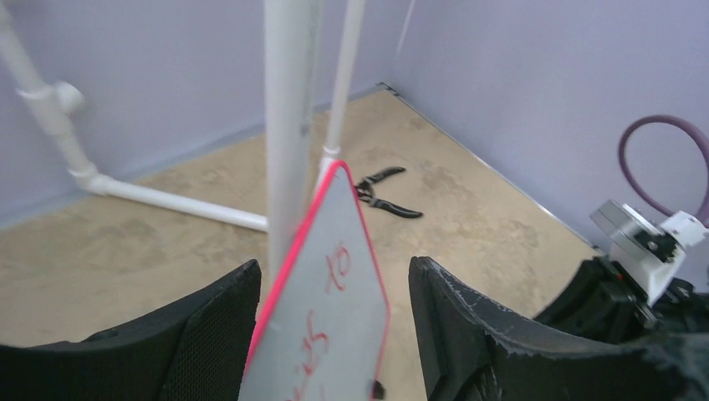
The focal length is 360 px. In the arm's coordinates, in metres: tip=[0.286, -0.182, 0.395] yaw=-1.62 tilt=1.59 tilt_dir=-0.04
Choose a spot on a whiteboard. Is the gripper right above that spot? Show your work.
Whiteboard: at (313, 361)
Spot straight below the gripper: (306, 380)
Error right in the image ~ 0.005 m
Error up in the image ~ 0.016 m
Image right, in the arm's axes = (cos(yaw), sin(yaw)) = (cos(-1.62), sin(-1.62)) = (-0.049, -0.999)
Image up, in the arm's axes = (-sin(yaw), cos(yaw)) = (0.999, -0.049)
Move = error right * image right + error up * image up = 0.005 * (-0.049, -0.999) + 0.016 * (0.999, -0.049) = (0.016, -0.006) m
Goal = tip + move = (0.286, -0.182) + (0.016, -0.006) = (0.302, -0.188) m
Distance to move = sqrt(0.016**2 + (-0.006)**2) = 0.017 m
Lined up (within 0.02 m)? 0.017 < 0.02, so yes
